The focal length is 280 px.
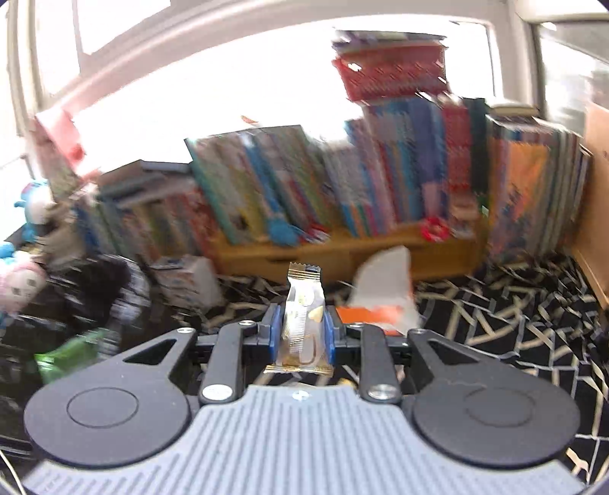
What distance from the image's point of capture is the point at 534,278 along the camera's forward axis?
37.5 centimetres

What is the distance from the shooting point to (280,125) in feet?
1.510

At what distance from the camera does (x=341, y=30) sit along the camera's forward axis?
35.1 cm

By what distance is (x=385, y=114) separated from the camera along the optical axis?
398 millimetres

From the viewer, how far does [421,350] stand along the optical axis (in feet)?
0.243

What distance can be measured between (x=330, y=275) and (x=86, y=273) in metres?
0.400

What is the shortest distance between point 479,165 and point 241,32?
0.523m

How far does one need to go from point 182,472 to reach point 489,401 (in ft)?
0.207

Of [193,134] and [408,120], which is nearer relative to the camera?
[408,120]

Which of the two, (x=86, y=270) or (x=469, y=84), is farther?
(x=469, y=84)

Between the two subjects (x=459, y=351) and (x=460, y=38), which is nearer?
(x=459, y=351)

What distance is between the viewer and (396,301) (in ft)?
1.391

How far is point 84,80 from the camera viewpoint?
49.1cm

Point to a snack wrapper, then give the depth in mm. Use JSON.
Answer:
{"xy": [304, 323], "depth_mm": 121}

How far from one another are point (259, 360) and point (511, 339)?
1.335 ft

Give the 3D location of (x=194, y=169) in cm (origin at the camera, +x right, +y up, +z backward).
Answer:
(-20.0, 13.9, -49.0)

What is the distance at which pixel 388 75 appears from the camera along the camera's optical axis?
1.266 feet

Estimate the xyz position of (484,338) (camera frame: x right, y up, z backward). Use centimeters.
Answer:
(27.1, -13.9, -34.4)
